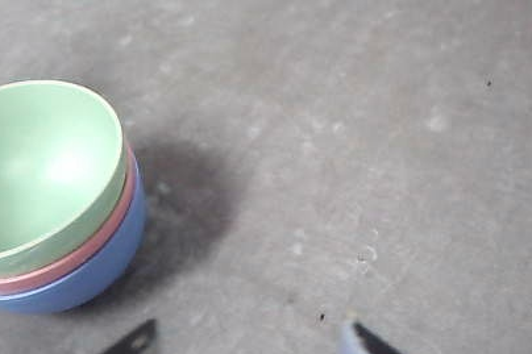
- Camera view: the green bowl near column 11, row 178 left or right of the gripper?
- That's left.
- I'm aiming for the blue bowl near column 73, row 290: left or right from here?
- I'd say left.
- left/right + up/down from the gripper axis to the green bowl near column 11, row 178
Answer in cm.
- Move the gripper 17.9 cm left and 6.0 cm down.
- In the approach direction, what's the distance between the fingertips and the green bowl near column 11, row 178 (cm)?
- Approximately 31.2 cm.
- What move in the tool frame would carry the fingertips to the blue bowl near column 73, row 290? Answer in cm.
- The hand-frame displacement from the fingertips to the blue bowl near column 73, row 290 is 11.0 cm left, 10.2 cm down and 21.2 cm forward.
